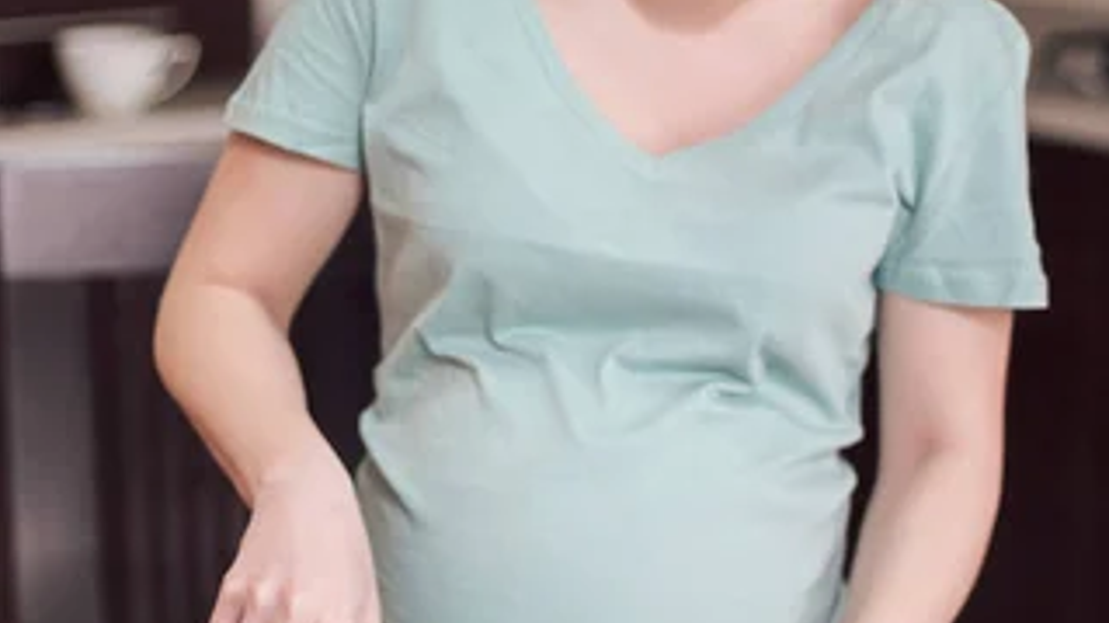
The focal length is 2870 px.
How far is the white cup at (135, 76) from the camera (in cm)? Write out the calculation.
Endpoints: (55, 58), (200, 58)
Actual size ≈ 19.1 cm
Size in pixels = 200 − 55 = 145 px
Depth = focal length × actual size ÷ size in pixels = 2870 × 19.1 ÷ 145 = 378.0 cm
